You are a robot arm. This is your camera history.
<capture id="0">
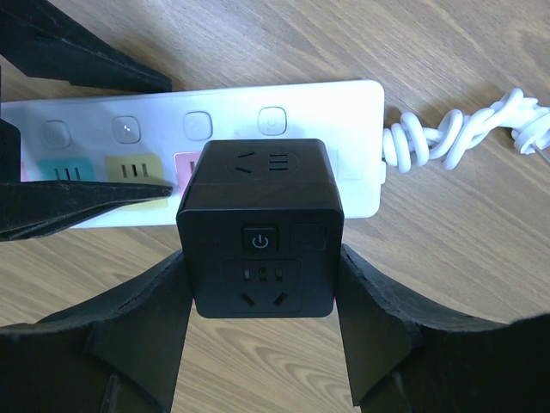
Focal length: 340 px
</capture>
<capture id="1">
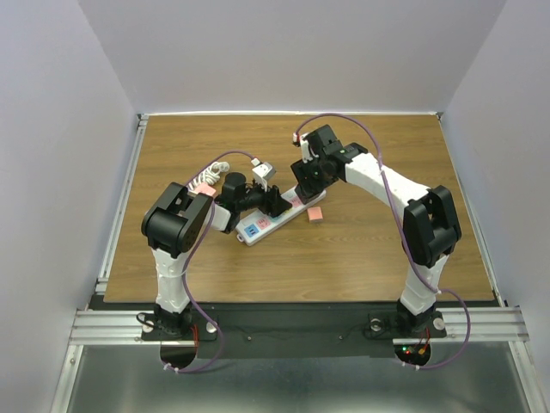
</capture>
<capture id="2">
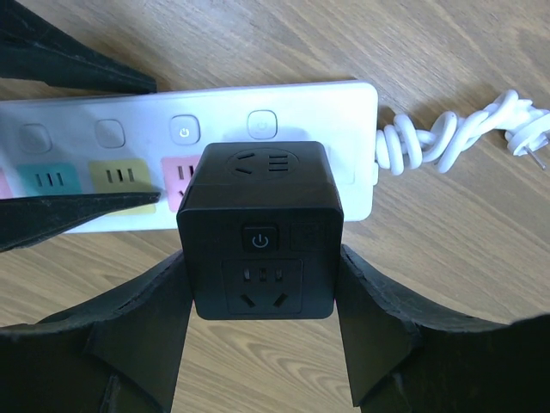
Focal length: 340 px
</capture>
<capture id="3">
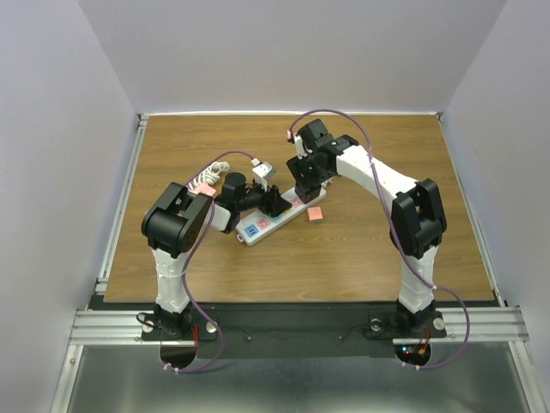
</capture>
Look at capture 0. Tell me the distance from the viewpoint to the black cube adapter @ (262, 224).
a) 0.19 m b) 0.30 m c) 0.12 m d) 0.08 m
c
